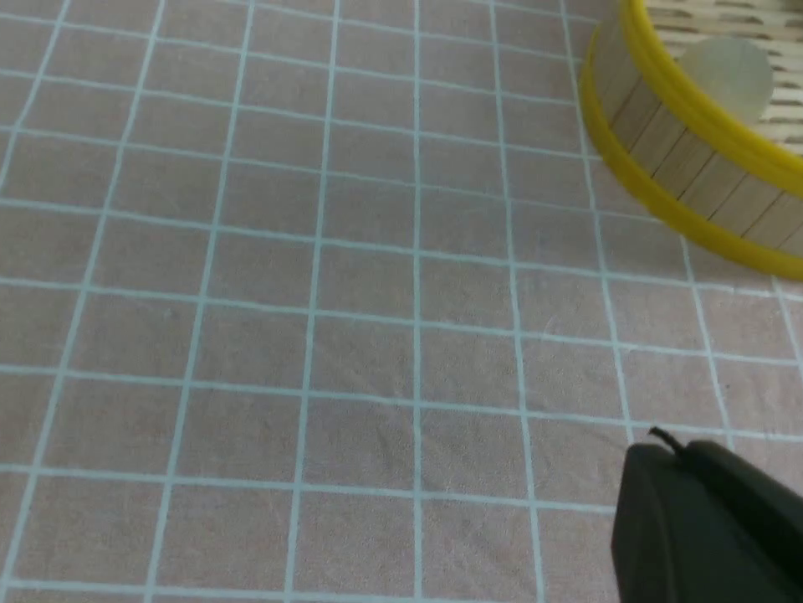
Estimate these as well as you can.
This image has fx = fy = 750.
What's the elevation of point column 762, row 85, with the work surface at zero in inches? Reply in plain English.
It's 2.3 in up.
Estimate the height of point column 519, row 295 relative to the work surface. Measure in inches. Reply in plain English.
It's 0.0 in up.
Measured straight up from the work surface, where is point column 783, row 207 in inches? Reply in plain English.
It's 1.7 in up.
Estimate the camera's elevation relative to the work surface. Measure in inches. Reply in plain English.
The camera is at 11.3 in.
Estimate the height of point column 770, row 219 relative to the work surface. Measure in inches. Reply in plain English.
Its height is 1.3 in.
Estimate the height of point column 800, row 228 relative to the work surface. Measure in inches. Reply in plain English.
It's 1.3 in up.
